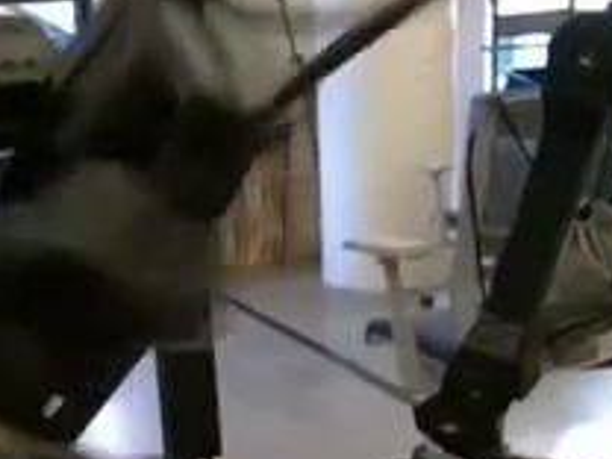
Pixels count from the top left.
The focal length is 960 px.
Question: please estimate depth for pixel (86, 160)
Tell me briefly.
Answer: About 31.1cm.

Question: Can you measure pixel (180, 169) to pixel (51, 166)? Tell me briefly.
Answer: They're about 5.0cm apart.

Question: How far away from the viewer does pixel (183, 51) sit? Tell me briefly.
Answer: It's 29.6cm away.

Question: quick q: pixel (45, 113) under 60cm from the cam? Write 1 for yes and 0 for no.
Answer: 1

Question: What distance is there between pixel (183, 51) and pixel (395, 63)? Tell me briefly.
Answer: Somewhere around 435.7cm.

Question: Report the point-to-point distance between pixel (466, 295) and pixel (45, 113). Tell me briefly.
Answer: 197.9cm or so.

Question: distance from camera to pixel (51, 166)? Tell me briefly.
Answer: The depth is 31.8cm.

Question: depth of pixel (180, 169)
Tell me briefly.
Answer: Pixel (180, 169) sits about 30.0cm away.

